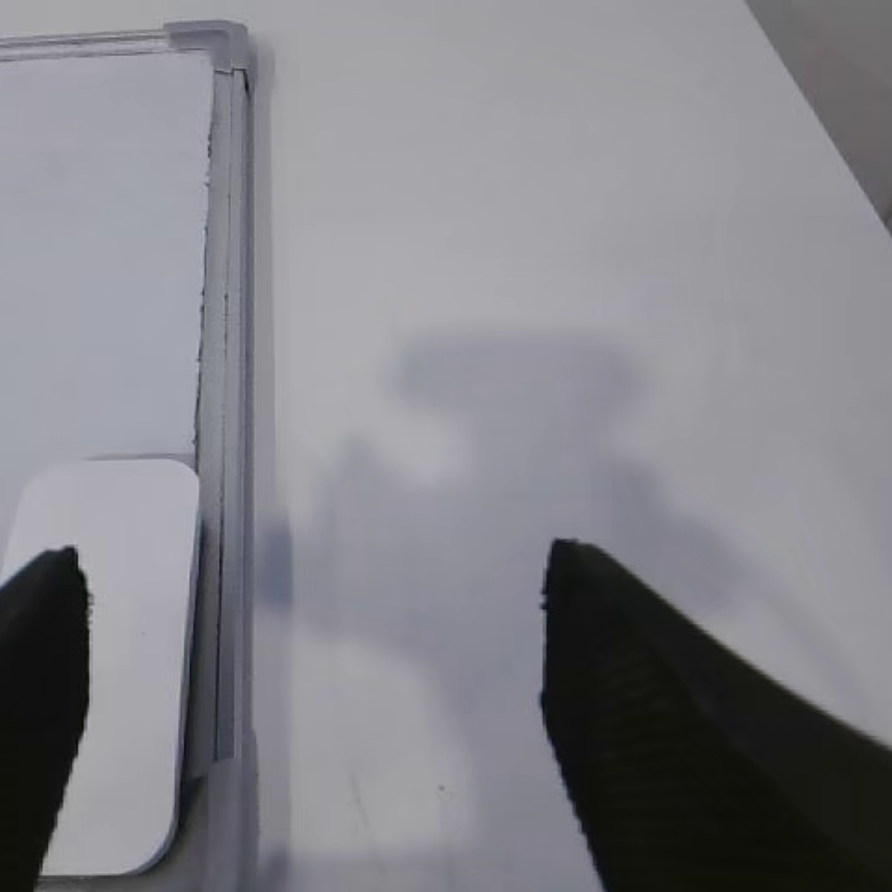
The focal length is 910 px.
The TCP must translate sideways to align with the eraser near (121, 595), by 0.06 meters to the left.
To be level with the eraser near (121, 595), the gripper must still advance 0.14 meters.
